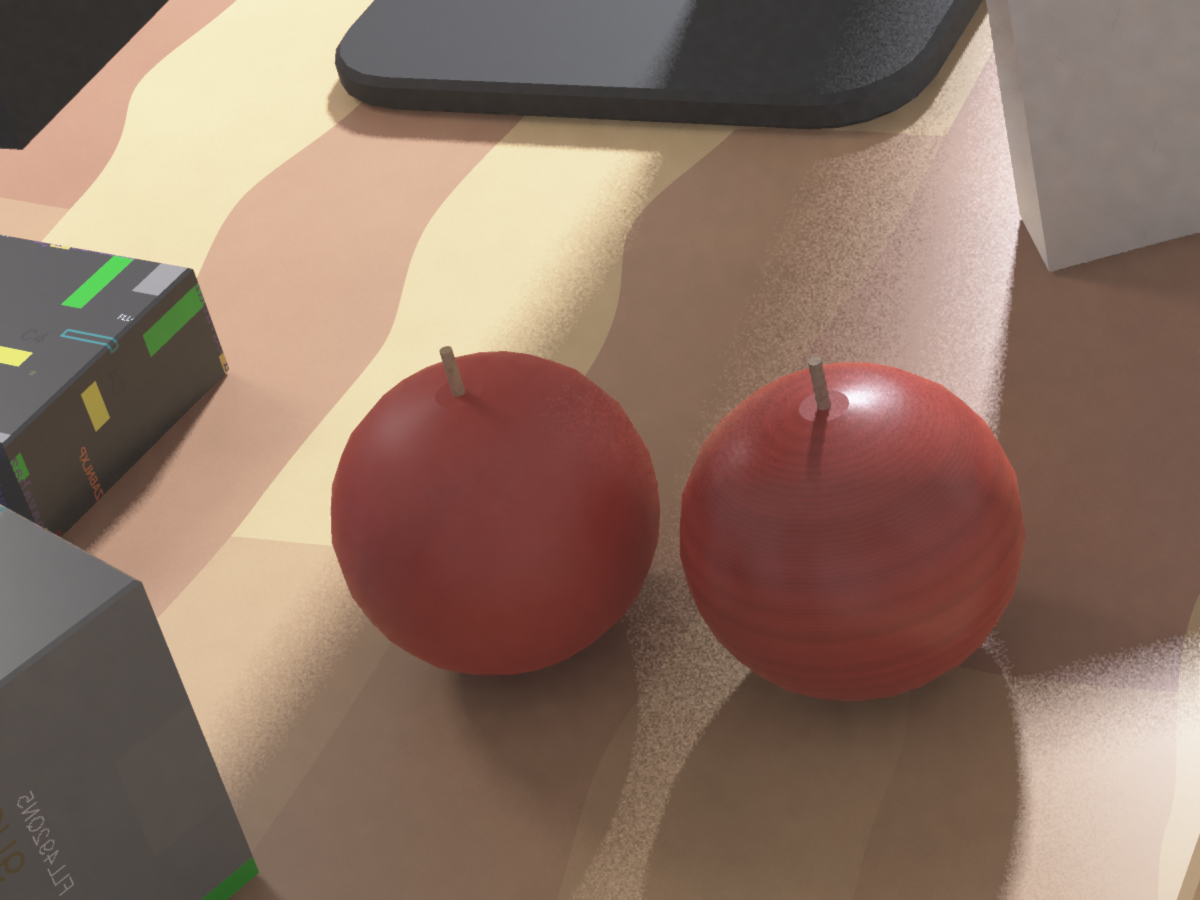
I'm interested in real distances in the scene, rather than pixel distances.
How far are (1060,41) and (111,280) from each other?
0.730ft

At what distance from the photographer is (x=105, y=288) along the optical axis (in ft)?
2.211

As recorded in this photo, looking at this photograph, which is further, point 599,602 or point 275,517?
point 275,517

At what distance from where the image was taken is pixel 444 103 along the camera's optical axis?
763 millimetres

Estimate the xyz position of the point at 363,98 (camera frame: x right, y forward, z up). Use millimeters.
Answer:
(-63, 776, 93)

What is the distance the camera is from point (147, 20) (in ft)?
1.864

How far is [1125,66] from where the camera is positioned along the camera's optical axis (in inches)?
24.51

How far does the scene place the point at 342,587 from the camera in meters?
0.616

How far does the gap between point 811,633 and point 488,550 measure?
0.064 meters

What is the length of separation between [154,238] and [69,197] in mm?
40

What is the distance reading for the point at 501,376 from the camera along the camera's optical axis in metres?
0.560

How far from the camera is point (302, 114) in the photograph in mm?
783

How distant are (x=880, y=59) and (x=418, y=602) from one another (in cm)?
23.4

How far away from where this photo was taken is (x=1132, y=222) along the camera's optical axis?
64.5cm

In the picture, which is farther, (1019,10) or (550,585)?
(1019,10)

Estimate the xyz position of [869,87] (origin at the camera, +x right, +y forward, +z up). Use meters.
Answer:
(0.065, 0.712, 0.088)

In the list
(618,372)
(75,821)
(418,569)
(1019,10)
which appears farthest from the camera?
(618,372)

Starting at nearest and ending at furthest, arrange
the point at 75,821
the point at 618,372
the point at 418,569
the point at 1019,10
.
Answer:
1. the point at 75,821
2. the point at 418,569
3. the point at 1019,10
4. the point at 618,372

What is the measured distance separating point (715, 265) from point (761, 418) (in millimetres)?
153

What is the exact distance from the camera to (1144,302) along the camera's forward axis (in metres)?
0.634

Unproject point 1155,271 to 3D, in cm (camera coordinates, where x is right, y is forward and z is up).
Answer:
(12.2, 64.3, 3.9)

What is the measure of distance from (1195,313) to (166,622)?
229 millimetres

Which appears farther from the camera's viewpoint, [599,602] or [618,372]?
[618,372]
